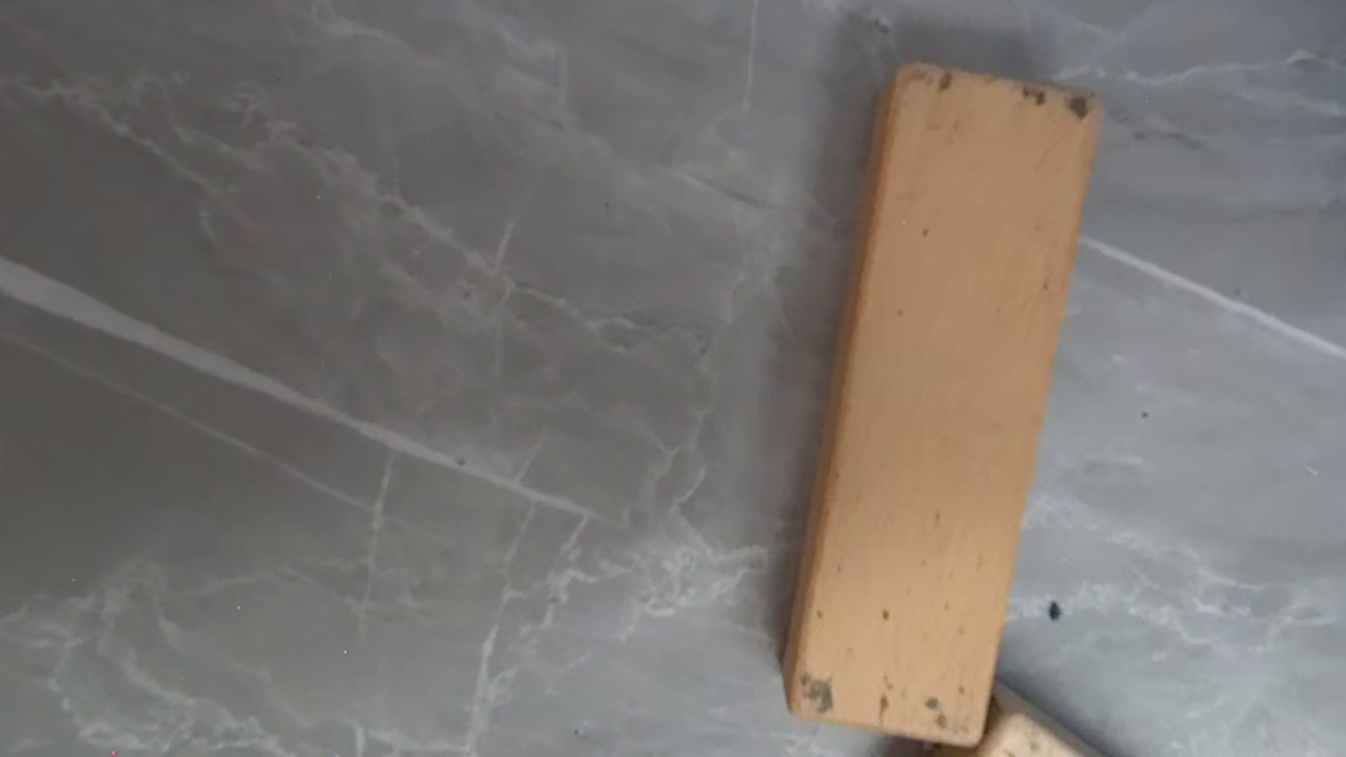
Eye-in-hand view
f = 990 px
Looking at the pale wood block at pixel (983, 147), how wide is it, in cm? 3.0 cm.
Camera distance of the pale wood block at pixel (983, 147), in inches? 5.3 in.
